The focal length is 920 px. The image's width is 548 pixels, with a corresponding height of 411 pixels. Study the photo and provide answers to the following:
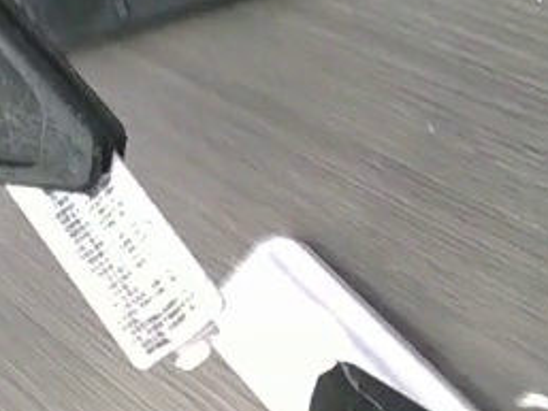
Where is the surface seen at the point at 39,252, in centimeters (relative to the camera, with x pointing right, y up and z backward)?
(-10.6, -2.1, -40.4)

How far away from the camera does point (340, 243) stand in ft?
1.116

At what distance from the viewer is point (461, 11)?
33.7 cm

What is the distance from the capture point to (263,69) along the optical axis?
0.368 m

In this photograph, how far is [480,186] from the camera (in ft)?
1.058

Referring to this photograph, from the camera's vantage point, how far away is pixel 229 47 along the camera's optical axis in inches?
14.87

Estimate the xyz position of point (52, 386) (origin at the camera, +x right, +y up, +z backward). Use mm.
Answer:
(-96, -78, -386)

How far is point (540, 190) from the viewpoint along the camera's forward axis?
0.314 metres

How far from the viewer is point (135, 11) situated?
0.386m

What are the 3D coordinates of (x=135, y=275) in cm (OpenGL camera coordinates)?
(-2.9, -1.4, -18.8)

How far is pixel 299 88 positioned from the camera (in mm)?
360

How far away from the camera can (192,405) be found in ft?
1.162

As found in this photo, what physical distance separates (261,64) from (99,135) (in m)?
0.190
